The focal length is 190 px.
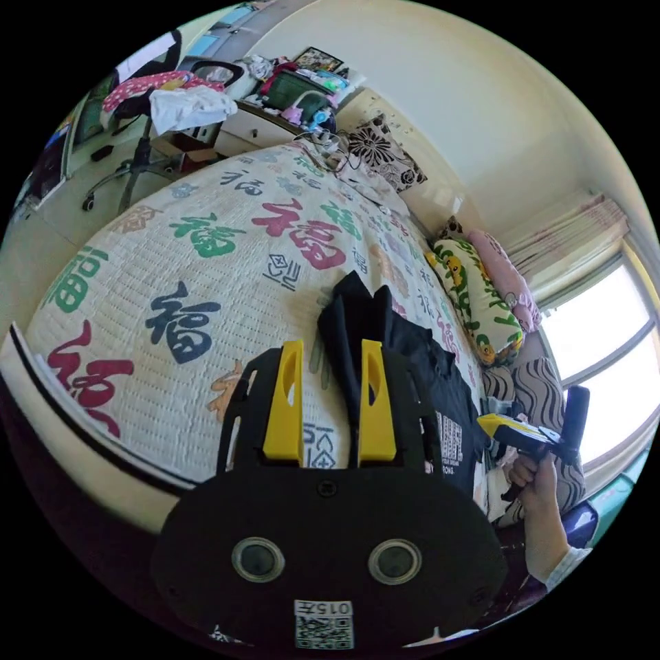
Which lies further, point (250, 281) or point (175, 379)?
point (250, 281)

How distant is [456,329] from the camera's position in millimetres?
1197

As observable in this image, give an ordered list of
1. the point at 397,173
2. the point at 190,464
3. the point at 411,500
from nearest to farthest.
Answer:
the point at 411,500 < the point at 190,464 < the point at 397,173

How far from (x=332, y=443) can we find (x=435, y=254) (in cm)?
176.3

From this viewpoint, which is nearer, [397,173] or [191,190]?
[191,190]

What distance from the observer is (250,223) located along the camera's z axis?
1.265 feet

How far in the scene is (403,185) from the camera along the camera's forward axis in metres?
1.506

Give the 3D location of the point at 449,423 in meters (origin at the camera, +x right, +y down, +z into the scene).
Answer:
(0.427, 0.319, 0.592)

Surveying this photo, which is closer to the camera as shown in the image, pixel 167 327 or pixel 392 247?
pixel 167 327

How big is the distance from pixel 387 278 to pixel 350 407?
502 millimetres

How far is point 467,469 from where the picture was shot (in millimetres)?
583

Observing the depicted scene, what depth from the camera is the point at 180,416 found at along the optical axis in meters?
0.182

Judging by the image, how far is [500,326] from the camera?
1.177 meters

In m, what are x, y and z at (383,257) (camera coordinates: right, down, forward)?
(0.209, -0.329, 0.748)

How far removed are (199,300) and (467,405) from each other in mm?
1091

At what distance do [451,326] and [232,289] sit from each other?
123.5cm

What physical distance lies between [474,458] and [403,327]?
2.502ft

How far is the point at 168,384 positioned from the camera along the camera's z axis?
0.187m

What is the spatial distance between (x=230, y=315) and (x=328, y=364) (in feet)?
0.629

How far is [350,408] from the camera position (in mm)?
335

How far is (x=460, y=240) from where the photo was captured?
5.423 feet

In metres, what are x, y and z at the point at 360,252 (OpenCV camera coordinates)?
(0.097, -0.302, 0.653)

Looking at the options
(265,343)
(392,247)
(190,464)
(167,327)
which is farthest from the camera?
(392,247)
